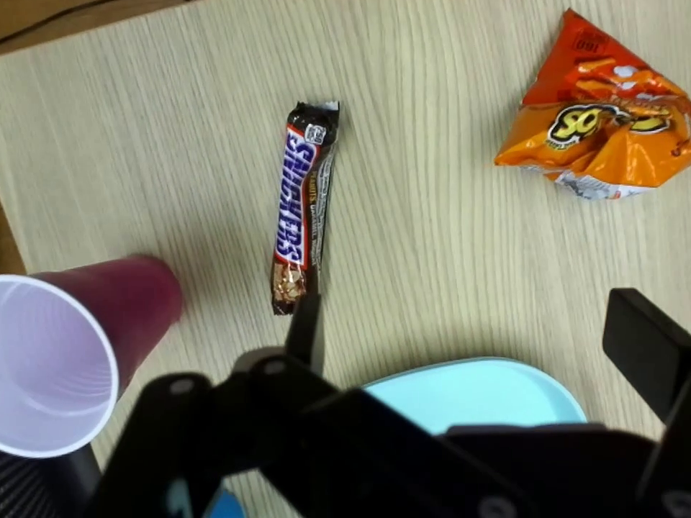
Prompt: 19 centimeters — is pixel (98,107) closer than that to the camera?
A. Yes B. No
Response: B

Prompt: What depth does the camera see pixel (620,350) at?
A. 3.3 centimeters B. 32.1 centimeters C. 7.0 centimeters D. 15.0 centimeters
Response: D

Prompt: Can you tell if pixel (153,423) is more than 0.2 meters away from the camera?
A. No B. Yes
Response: A

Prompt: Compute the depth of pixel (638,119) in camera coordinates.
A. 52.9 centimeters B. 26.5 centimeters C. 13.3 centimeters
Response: B

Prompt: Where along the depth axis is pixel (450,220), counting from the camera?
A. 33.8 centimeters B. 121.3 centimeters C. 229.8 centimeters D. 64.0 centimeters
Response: A

